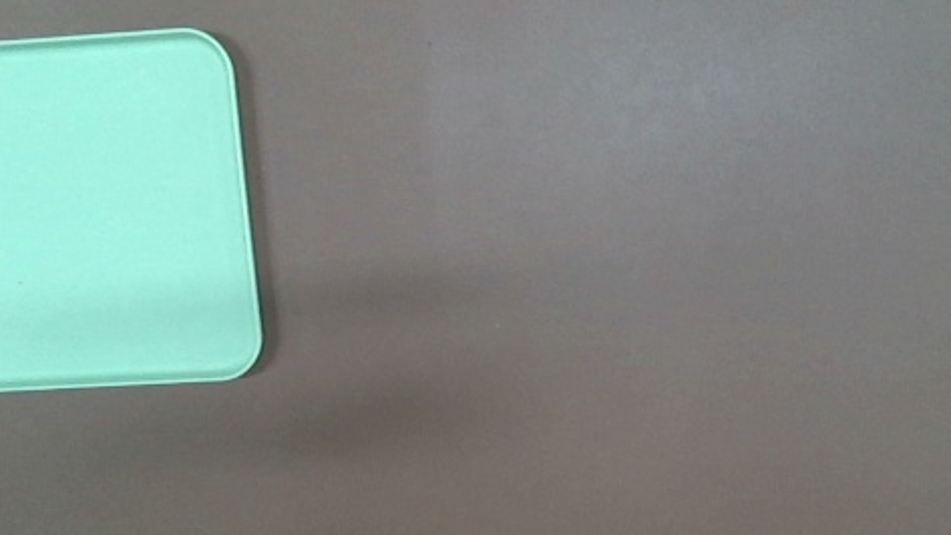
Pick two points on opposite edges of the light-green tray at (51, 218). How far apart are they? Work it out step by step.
Physical size ~ 26.8 cm
Edge pixels: (40, 40), (58, 387)
Size in the image = sqrt((58 - 40)**2 + (387 - 40)**2) = 347 px
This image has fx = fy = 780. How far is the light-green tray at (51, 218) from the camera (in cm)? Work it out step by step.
Distance = focal length * physical size / size in the image = 780 * 26.8 / 347 = 60.2 cm
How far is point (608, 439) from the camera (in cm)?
61.5
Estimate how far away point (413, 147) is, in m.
0.583
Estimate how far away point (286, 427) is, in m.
0.622
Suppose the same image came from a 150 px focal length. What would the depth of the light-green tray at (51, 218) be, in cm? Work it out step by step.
Distance = focal length * physical size / size in the image = 150 * 26.8 / 347 = 11.6 cm
